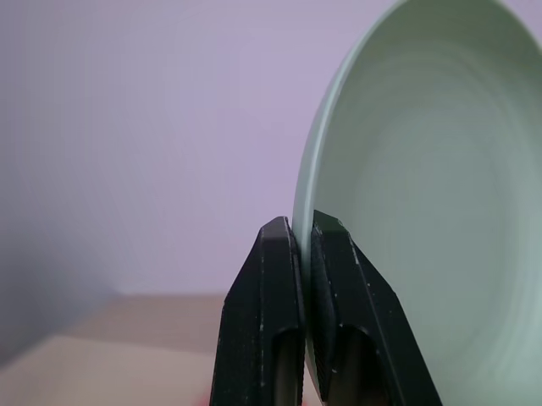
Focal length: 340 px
1. How far into the scene is the green plate at (415, 203), counting from the camera in centimetres? Roughly is fine. Digits only.
14
2. Depth comparison between the point at (328, 97) and the point at (433, 35): which is farther?
point at (433, 35)
3. Distance of the point at (433, 35) relative to the green plate at (415, 203) in centimetres? Roughly is fine. Digits only.
7
4. Estimate the true distance between the point at (428, 34) and the point at (425, 161). (Unit: centimetres) Roughly is fine. Digits only.
5
5. How far away does the point at (428, 34) sit from the point where this was shot in centimetres? Roughly is fine. Digits only.
12
